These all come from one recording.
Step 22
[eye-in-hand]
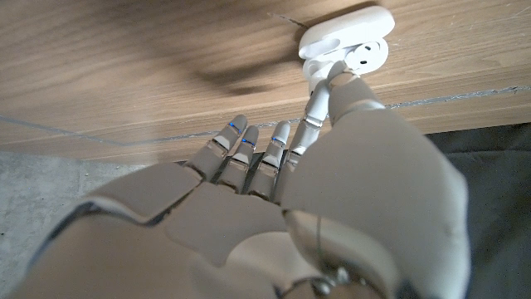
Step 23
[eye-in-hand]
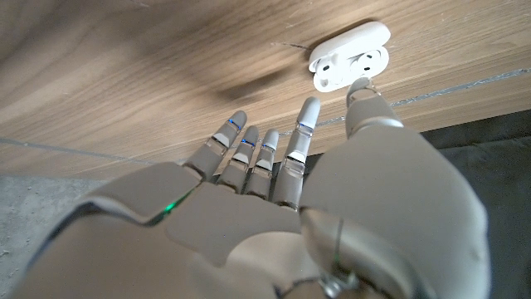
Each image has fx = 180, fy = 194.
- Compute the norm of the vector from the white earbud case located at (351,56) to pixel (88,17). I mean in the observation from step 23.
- approx. 18.1 centimeters
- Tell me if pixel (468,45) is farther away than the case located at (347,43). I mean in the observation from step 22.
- yep
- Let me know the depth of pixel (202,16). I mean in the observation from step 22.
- approx. 11.6 centimeters
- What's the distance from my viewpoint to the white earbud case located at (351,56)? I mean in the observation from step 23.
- approx. 15.4 centimeters
